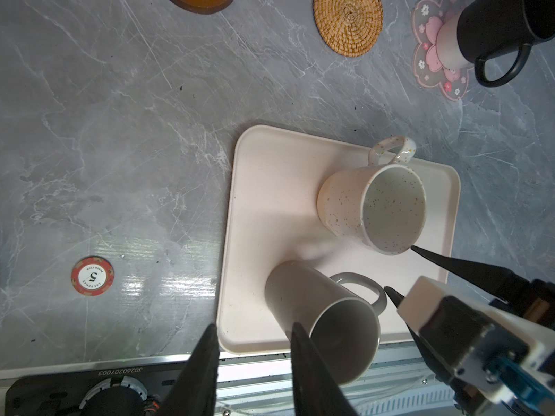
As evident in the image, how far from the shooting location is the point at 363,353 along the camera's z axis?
0.242 m

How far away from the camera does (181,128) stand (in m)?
0.258

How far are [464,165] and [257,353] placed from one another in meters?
0.448

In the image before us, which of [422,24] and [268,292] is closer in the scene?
[268,292]

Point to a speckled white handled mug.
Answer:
(372,209)

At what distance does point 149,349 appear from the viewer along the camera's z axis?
265 millimetres

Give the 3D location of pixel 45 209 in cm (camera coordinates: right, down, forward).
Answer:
(-23.7, 0.2, 21.5)

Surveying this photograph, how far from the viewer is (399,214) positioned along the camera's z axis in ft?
0.958

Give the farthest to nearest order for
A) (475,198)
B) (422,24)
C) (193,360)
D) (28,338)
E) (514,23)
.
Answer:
(475,198) → (422,24) → (514,23) → (28,338) → (193,360)

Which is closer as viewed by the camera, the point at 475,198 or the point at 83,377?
the point at 83,377

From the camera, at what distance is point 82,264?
230 millimetres

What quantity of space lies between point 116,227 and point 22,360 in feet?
0.511

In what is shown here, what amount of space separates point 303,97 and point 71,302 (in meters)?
0.353

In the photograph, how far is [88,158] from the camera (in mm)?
226

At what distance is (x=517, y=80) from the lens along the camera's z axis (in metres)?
0.471

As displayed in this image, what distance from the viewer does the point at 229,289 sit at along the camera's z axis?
29.3cm

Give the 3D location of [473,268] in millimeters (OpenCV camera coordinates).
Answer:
(156, 45, 206)

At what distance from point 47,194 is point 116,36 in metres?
0.170
